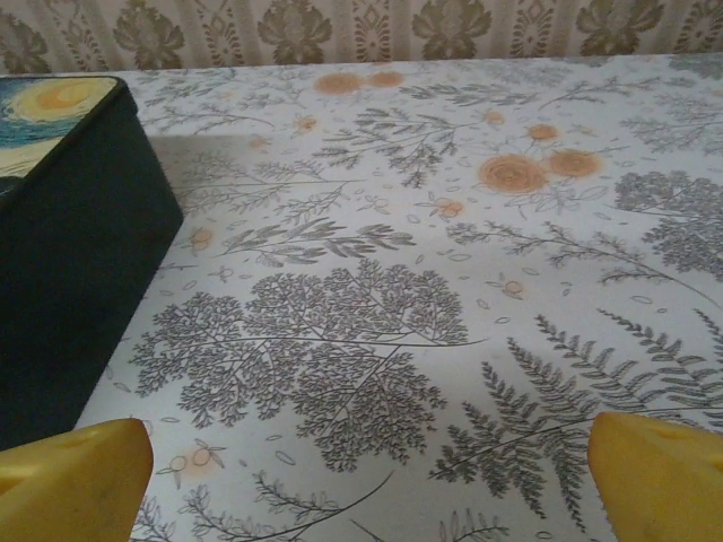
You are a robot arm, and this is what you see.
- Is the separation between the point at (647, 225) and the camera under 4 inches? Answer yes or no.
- no
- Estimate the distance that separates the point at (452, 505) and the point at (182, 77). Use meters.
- 0.417 meters
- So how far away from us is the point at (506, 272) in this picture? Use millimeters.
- 225 millimeters
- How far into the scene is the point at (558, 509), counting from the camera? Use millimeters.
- 152 millimeters
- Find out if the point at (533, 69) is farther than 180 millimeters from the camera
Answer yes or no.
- yes
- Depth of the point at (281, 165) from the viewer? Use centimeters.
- 30.1 centimeters
